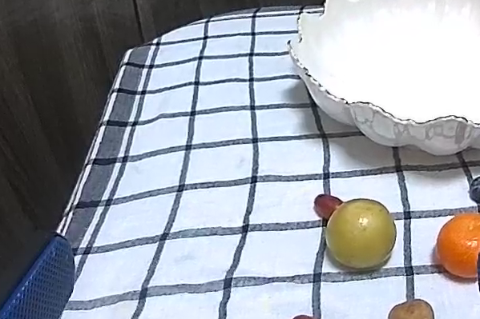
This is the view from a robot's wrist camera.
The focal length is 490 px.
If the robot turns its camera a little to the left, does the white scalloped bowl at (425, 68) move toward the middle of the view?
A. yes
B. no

B

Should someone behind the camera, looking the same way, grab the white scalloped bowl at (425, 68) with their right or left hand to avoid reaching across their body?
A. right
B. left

A

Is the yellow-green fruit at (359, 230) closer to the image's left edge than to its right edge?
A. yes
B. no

B

